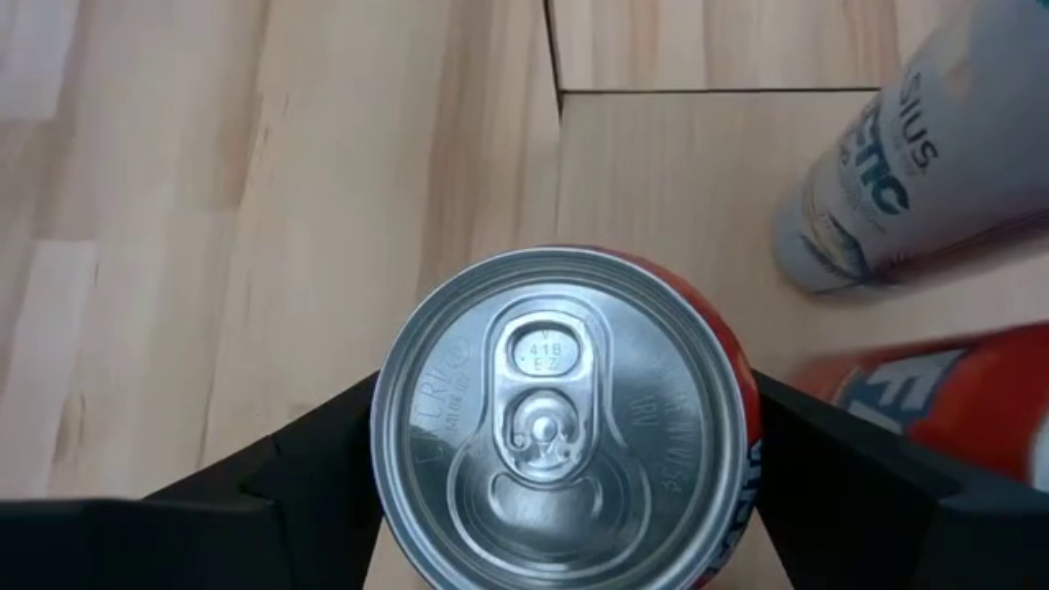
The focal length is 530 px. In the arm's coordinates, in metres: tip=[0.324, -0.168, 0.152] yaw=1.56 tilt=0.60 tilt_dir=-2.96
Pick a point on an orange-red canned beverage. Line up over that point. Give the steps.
Orange-red canned beverage: at (558, 430)
Where the gripper would land: (572, 387)
Error right in the image: about -0.001 m
Error up in the image: about -0.008 m
Image right, in the arm's axes = (cos(yaw), sin(yaw)) = (cos(1.56), sin(1.56)) = (0.011, 1.000)
Image up, in the arm's axes = (-sin(yaw), cos(yaw)) = (-1.000, 0.011)
Move = error right * image right + error up * image up = -0.001 * (0.011, 1.000) + (-0.008) * (-1.000, 0.011) = (0.008, -0.001) m
Goal = tip + move = (0.324, -0.168) + (0.008, -0.001) = (0.332, -0.169) m
Length of the move = sqrt(0.008^2 + (-0.001)^2) = 0.008 m
Lined up before moving (within 0.02 m)? 0.008 < 0.02, so yes
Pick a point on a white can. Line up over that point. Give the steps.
White can: at (879, 181)
Where the gripper would land: (572, 387)
Error right in the image: about 0.075 m
Error up in the image: about 0.051 m
Image right, in the arm's axes = (cos(yaw), sin(yaw)) = (cos(1.56), sin(1.56)) = (0.011, 1.000)
Image up, in the arm's axes = (-sin(yaw), cos(yaw)) = (-1.000, 0.011)
Move = error right * image right + error up * image up = 0.075 * (0.011, 1.000) + 0.051 * (-1.000, 0.011) = (-0.050, 0.076) m
Goal = tip + move = (0.324, -0.168) + (-0.050, 0.076) = (0.274, -0.092) m
Length of the move = sqrt((-0.050)^2 + 0.076^2) = 0.091 m
Lined up before moving (within 0.02 m)? 0.091 >= 0.02, so no
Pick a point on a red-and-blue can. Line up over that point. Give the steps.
Red-and-blue can: at (967, 394)
Where the gripper would land: (572, 387)
Error right in the image: about 0.074 m
Error up in the image: about -0.002 m
Image right, in the arm's axes = (cos(yaw), sin(yaw)) = (cos(1.56), sin(1.56)) = (0.011, 1.000)
Image up, in the arm's axes = (-sin(yaw), cos(yaw)) = (-1.000, 0.011)
Move = error right * image right + error up * image up = 0.074 * (0.011, 1.000) + (-0.002) * (-1.000, 0.011) = (0.003, 0.074) m
Goal = tip + move = (0.324, -0.168) + (0.003, 0.074) = (0.327, -0.094) m
Length of the move = sqrt(0.003^2 + 0.074^2) = 0.074 m
Lined up before moving (within 0.02 m)? 0.074 >= 0.02, so no
